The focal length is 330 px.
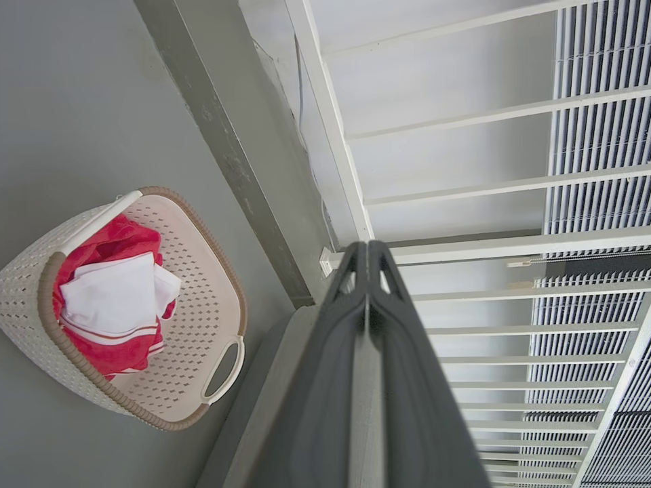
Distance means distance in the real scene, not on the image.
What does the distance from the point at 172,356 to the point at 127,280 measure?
158 millimetres

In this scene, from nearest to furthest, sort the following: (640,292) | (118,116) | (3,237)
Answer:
(3,237), (118,116), (640,292)

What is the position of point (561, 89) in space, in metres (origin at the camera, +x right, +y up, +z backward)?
(0.529, 0.349, -0.675)

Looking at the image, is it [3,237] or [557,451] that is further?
[557,451]

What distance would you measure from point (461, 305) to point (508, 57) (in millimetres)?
843

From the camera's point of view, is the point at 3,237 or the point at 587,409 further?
the point at 587,409

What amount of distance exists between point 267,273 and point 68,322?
1.766 feet

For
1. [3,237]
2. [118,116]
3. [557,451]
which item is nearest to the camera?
[3,237]

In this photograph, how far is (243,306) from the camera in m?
0.569

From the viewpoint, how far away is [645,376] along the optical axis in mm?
1164

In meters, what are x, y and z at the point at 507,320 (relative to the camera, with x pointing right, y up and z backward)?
(0.700, -0.295, -1.223)

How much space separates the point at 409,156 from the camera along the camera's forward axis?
1.051 metres

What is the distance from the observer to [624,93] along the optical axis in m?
0.602

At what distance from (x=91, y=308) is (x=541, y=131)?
1113 millimetres

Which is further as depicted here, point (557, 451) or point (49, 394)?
point (557, 451)

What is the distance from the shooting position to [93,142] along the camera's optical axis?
50.1 centimetres

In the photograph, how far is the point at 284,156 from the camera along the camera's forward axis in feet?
2.993

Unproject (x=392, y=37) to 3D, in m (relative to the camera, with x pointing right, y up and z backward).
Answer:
(0.131, 0.411, -0.627)

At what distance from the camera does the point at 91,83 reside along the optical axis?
501 millimetres

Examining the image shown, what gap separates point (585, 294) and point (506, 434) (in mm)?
921

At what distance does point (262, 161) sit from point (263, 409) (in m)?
0.532

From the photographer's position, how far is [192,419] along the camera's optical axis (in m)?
0.442

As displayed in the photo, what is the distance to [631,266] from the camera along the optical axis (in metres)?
0.898
